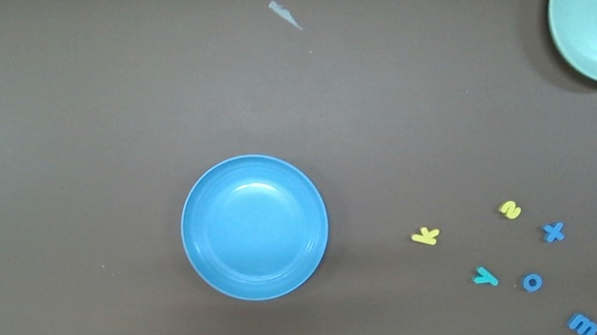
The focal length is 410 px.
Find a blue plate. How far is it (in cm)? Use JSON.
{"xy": [255, 222], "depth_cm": 56.6}
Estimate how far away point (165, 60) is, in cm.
55.1
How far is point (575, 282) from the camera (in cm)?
56.3
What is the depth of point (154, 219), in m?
0.580
